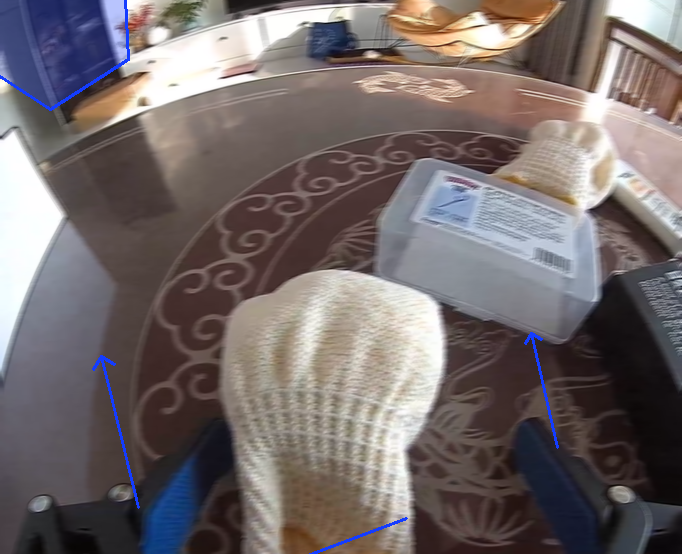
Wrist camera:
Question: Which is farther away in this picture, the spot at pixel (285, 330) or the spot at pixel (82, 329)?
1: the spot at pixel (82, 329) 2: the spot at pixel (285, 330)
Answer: 1

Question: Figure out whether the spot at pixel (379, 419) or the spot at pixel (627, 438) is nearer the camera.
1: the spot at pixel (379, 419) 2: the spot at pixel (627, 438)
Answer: 1

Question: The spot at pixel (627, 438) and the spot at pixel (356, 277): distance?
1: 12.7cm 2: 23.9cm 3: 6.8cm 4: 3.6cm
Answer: 1

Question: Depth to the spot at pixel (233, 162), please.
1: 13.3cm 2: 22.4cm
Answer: 2

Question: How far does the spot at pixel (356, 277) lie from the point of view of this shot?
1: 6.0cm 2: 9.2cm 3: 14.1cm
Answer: 2

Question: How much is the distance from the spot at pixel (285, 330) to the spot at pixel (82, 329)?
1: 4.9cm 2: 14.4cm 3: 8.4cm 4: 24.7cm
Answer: 2

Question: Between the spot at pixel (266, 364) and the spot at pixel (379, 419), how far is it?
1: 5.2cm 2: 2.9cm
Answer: 2

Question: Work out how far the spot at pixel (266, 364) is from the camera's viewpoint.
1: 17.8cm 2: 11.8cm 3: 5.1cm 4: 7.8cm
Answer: 4

